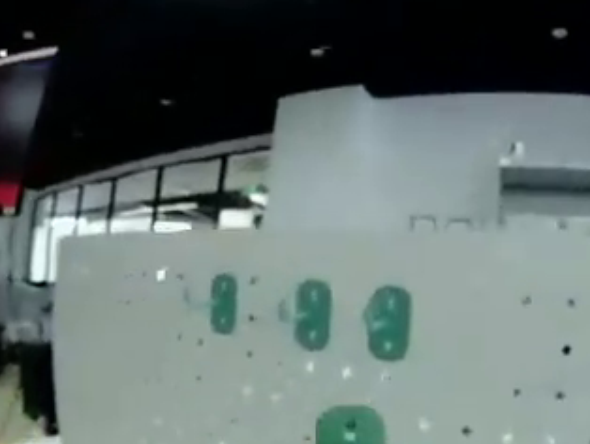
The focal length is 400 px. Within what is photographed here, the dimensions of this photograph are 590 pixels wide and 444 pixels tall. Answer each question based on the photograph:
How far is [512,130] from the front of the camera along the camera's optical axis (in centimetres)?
240.8

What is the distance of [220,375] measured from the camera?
0.930ft

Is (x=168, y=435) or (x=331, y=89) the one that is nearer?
(x=168, y=435)

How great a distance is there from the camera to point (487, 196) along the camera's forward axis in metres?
2.42

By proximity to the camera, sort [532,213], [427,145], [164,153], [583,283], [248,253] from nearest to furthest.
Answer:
[583,283] < [248,253] < [532,213] < [427,145] < [164,153]

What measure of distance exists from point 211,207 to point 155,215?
0.94 metres

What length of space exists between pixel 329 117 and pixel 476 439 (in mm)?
3001

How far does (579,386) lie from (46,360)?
281.8cm

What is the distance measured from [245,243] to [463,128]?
2683 mm

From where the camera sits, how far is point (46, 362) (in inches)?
84.70

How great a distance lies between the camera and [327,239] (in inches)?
9.98

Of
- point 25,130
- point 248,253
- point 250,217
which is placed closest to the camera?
point 248,253

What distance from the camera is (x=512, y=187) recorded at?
7.010ft

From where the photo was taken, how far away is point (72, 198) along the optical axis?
5245mm

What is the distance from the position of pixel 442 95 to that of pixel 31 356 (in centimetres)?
343.6

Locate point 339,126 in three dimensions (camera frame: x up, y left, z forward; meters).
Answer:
(0.730, -0.322, 2.980)

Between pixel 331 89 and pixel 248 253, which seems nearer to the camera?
pixel 248 253

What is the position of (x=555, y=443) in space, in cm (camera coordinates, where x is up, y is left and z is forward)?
(-11.8, -14.0, 15.8)

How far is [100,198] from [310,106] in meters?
3.62

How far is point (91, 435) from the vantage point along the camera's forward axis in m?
0.38

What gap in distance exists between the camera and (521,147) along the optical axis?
74.55 inches

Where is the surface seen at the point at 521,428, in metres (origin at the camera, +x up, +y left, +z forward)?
(-0.111, -0.122, 0.170)

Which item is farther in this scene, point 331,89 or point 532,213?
point 331,89
